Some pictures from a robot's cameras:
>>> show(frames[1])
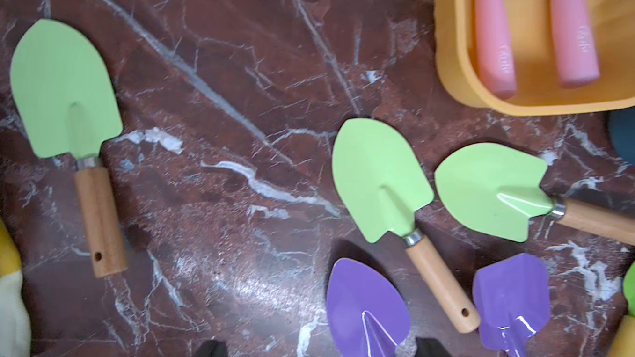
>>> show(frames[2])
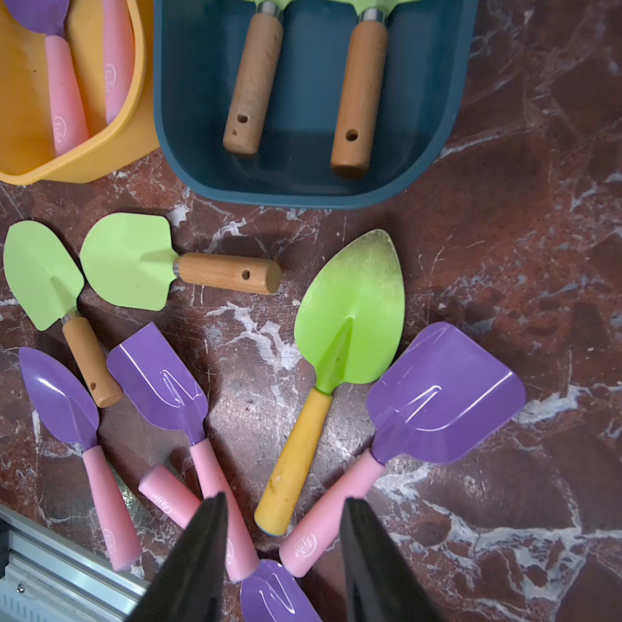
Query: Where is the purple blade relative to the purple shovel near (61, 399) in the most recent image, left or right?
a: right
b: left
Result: a: right
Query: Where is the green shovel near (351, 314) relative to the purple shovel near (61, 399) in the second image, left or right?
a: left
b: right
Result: b: right
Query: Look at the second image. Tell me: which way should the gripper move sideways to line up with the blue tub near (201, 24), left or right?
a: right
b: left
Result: b: left
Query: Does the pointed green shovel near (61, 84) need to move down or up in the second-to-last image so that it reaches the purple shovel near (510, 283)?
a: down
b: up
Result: a: down
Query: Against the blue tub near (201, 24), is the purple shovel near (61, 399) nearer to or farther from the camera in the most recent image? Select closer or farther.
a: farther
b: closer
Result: a: farther
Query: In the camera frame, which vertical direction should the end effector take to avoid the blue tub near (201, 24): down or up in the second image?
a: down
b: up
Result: a: down
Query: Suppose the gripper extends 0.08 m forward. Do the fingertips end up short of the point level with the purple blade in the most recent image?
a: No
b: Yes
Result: b: Yes
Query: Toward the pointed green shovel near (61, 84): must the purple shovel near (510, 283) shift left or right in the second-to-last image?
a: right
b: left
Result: b: left
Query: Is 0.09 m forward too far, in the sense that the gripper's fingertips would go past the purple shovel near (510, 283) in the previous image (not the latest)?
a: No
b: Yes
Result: a: No
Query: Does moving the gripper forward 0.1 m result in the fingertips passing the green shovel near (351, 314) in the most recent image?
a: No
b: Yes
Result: a: No
